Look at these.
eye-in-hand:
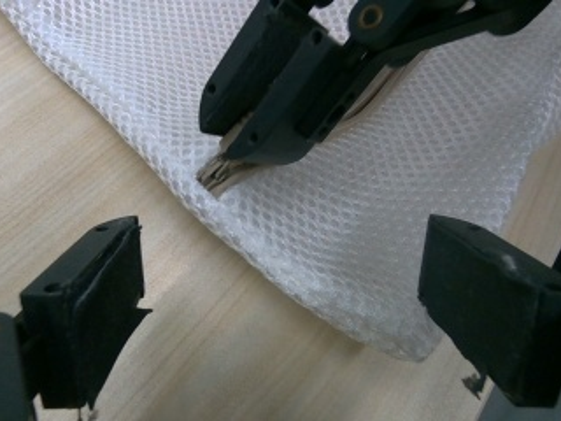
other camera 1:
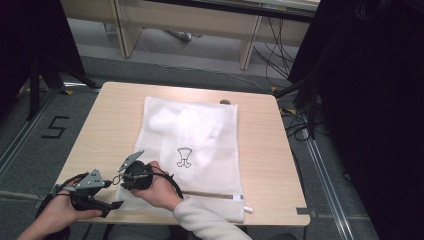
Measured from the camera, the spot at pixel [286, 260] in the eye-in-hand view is 5.0 in away.
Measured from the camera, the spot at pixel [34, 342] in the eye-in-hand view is 2.3 in away.
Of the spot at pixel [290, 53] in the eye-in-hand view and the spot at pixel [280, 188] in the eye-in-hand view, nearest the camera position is the spot at pixel [290, 53] in the eye-in-hand view.
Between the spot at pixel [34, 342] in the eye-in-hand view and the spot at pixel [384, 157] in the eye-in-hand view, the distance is 5.2 in.
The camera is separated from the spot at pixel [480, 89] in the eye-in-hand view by 6.7 in.
